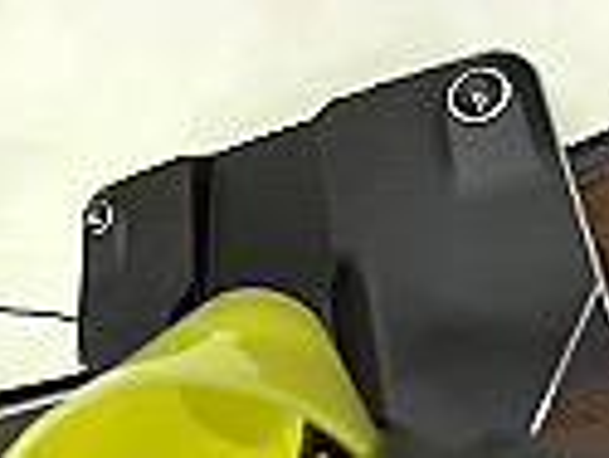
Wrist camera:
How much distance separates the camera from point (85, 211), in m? Roughly 0.657m from the viewpoint.
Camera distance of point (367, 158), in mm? Roughly 484mm from the viewpoint.
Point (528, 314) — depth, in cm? It's roughly 39.3cm from the lens.
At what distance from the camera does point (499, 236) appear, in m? Depth: 0.418m.
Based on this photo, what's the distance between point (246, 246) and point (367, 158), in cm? Close to 20.2cm.
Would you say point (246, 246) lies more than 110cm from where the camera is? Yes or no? no
